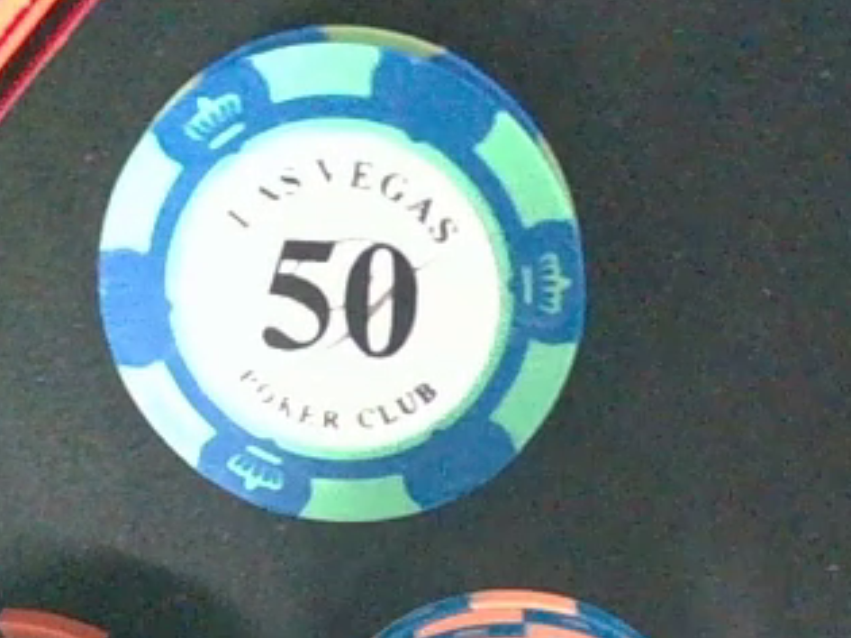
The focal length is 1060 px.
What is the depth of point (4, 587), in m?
0.10
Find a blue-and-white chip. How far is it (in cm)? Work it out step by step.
Pixel: (341, 255)
Edges: (343, 28), (343, 520)
Span in the image = 520 − 28 = 492 px
Actual span ≈ 4.1 cm
Depth = focal length × actual span / span in the image = 1060 × 4.1 / 492 = 8.8 cm
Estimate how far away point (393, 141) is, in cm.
8.3
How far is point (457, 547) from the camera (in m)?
0.10
